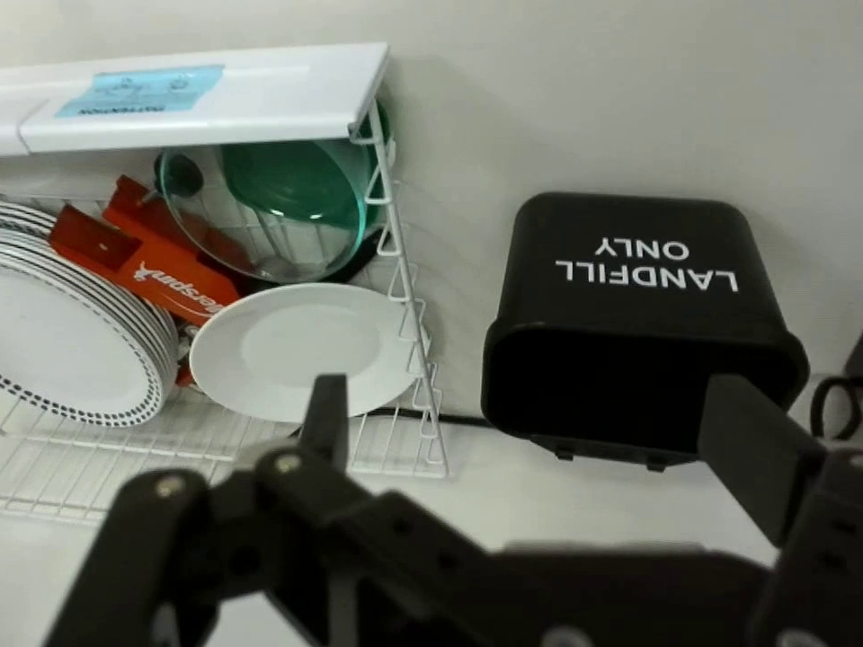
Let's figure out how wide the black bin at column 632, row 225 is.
177 mm

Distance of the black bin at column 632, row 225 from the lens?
469 mm

